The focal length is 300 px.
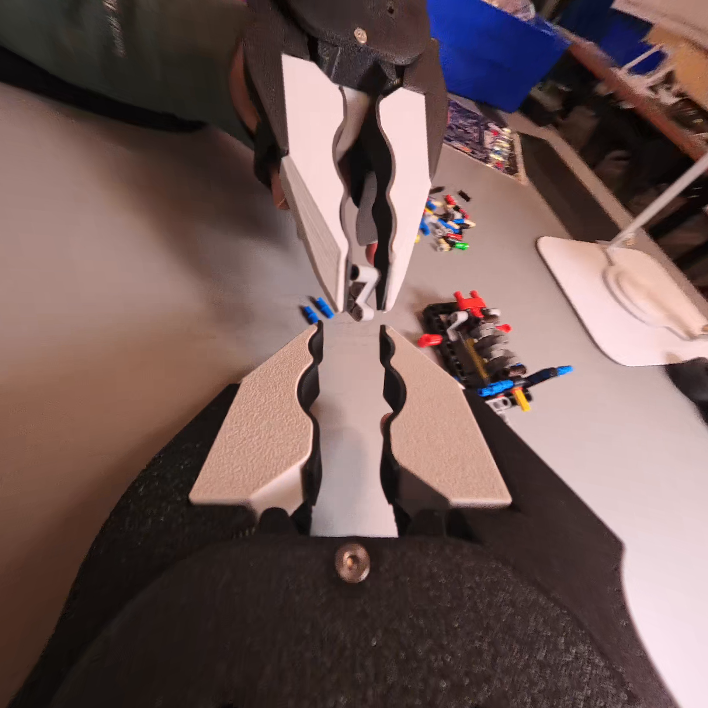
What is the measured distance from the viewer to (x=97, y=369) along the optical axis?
0.15 meters

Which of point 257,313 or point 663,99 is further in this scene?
point 663,99

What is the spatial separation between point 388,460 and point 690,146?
73.45 inches

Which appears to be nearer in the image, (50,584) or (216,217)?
(50,584)

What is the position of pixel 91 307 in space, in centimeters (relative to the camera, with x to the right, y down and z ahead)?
(-14.2, -2.5, 16.0)

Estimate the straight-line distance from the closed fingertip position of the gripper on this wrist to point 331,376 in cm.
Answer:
4.5

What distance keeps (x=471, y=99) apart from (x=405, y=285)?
490mm

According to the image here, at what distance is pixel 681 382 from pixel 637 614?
0.745 feet

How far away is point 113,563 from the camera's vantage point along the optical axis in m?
0.05

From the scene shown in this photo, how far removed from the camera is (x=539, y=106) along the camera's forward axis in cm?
54.0

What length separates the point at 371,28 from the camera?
0.13m

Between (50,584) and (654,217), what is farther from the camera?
(654,217)

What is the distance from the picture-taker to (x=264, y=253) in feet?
0.70

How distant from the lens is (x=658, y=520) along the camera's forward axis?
0.675 ft

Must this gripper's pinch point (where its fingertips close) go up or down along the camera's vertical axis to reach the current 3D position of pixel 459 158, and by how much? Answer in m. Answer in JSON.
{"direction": "up", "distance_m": 0.240}

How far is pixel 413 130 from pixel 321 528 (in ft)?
0.63

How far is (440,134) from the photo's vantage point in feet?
0.47

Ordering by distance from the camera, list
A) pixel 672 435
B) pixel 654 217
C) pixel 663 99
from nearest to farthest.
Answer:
pixel 672 435 → pixel 663 99 → pixel 654 217

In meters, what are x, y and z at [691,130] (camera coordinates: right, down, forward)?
(1.434, -0.949, 1.263)

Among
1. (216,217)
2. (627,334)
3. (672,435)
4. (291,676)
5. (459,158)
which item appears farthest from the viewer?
(459,158)

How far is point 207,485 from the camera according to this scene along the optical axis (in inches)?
2.56

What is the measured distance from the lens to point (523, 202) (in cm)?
38.3

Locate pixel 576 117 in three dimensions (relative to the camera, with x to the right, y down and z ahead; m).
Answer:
(1.526, -1.622, 2.034)

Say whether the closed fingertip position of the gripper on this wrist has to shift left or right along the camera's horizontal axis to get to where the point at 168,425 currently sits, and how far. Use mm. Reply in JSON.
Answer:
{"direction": "left", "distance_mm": 91}

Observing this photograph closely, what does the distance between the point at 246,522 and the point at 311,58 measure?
179mm

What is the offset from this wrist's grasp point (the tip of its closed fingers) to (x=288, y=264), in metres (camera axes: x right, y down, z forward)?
(-0.047, -0.051, 0.063)

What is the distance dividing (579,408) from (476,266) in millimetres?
149
